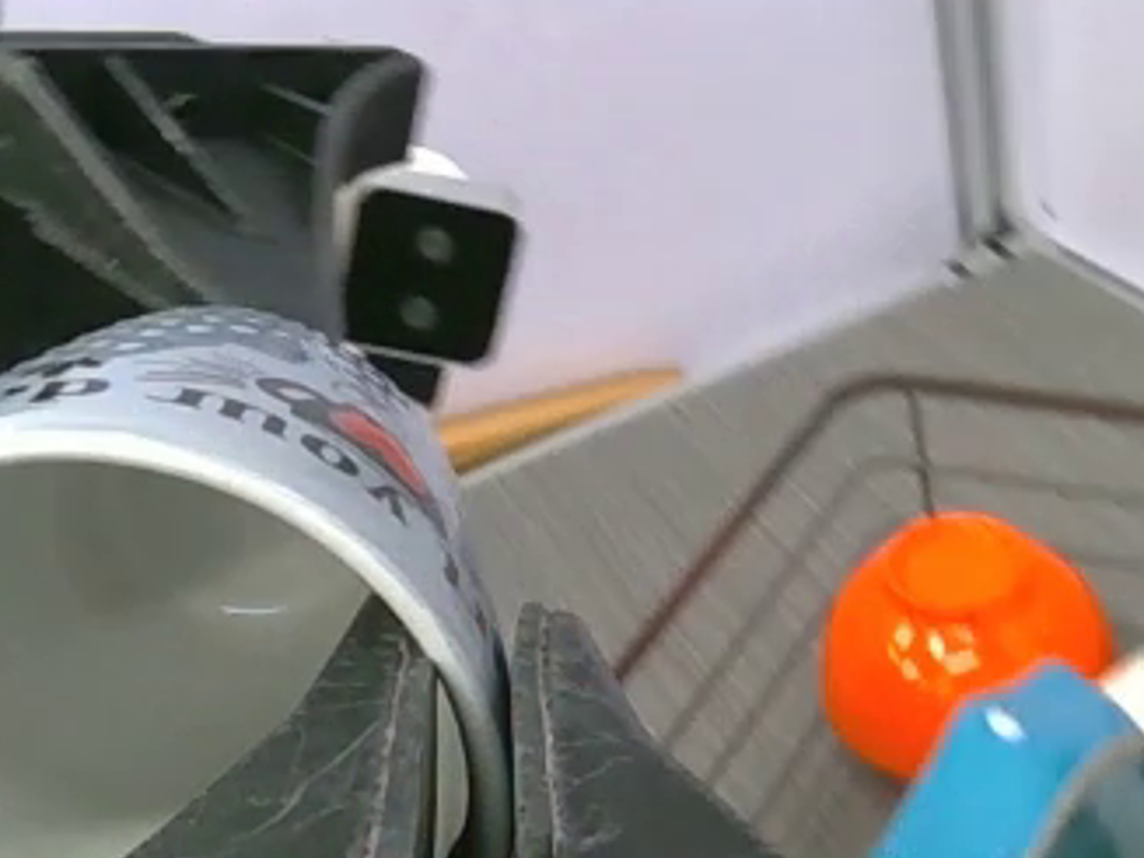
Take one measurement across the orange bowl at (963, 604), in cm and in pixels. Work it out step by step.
Actual size ≈ 10.2 cm
Edges: (820, 700), (1069, 564)
Size in pixels = √((1069 - 820)² + (700 - 564)²) = 284 px
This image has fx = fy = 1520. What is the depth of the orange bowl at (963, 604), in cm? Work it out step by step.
Distance = focal length × actual size / size in pixels = 1520 × 10.2 / 284 = 54.6 cm
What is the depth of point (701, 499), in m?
0.758
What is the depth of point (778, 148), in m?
0.882
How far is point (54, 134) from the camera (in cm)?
24.0
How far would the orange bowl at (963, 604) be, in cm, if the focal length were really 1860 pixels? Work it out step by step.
Distance = focal length × actual size / size in pixels = 1860 × 10.2 / 284 = 66.8 cm
